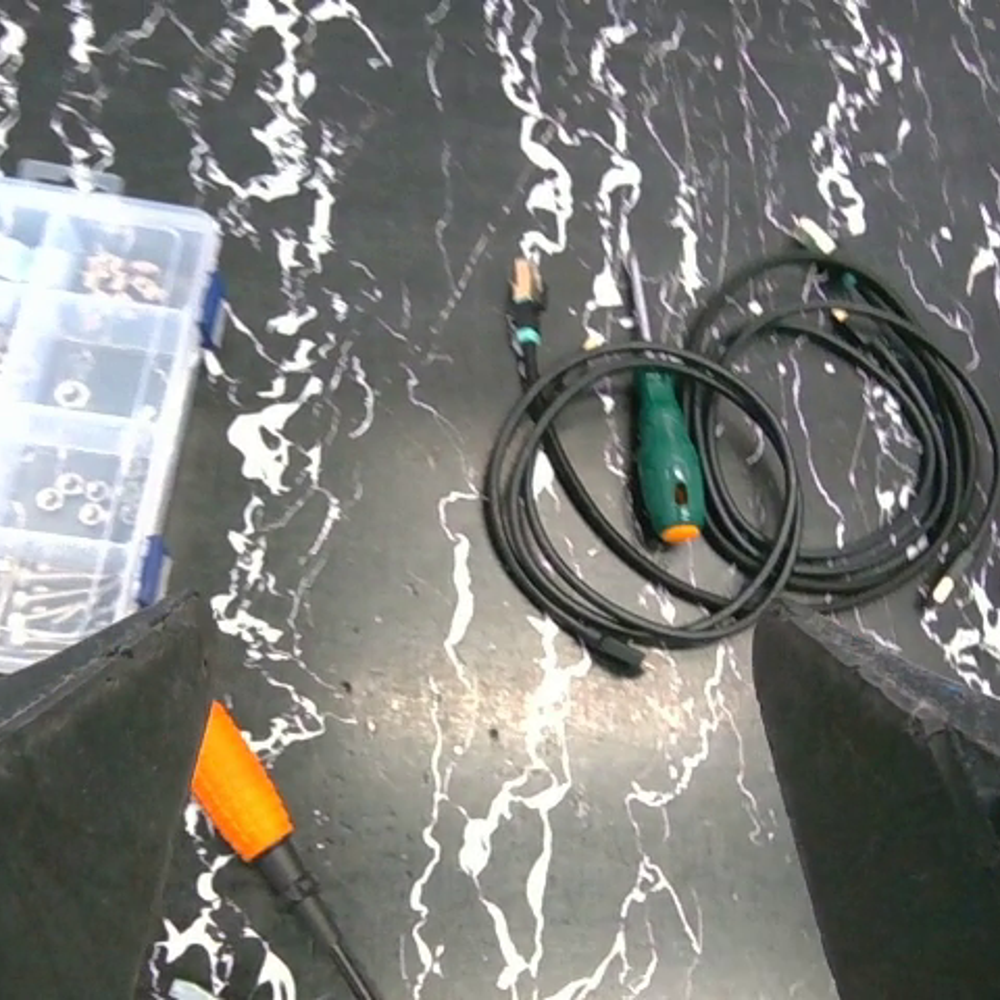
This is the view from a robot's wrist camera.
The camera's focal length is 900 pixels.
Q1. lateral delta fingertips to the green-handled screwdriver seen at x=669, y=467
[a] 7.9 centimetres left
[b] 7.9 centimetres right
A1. [b] 7.9 centimetres right

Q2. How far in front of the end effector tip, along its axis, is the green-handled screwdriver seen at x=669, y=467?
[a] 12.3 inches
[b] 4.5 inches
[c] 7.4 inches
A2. [c] 7.4 inches

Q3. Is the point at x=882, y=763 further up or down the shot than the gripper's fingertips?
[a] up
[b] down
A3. [b] down

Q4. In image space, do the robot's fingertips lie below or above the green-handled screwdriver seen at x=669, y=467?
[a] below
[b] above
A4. [a] below

